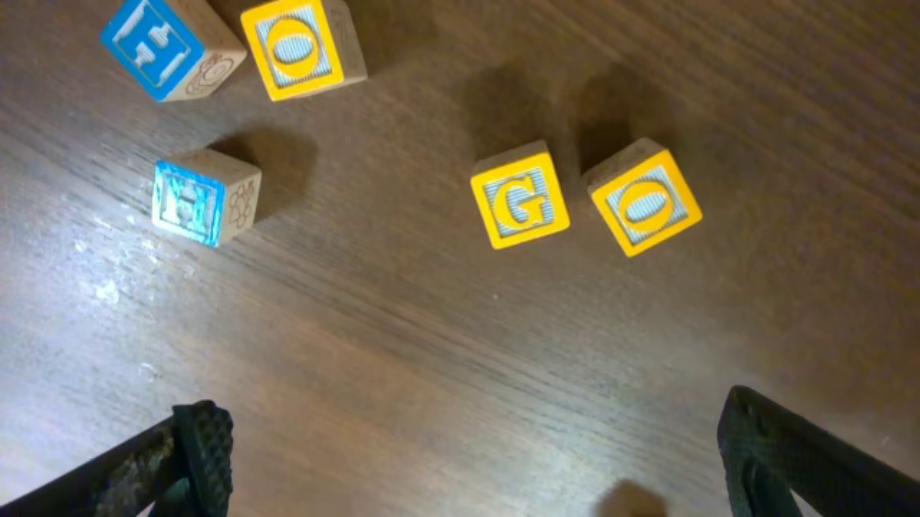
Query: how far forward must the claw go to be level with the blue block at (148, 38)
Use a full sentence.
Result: The fingertips would draw level with the blue block at (148, 38) after a forward move of 11.3 cm.
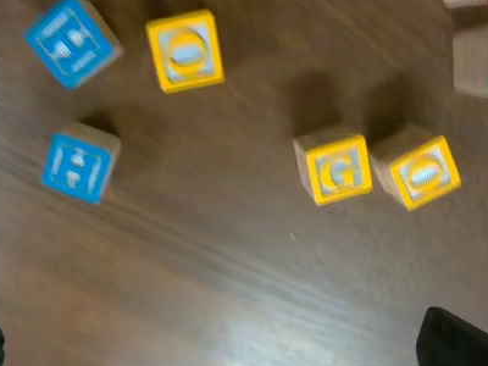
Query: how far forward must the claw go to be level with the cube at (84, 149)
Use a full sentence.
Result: The fingertips would draw level with the cube at (84, 149) after a forward move of 11.9 cm.
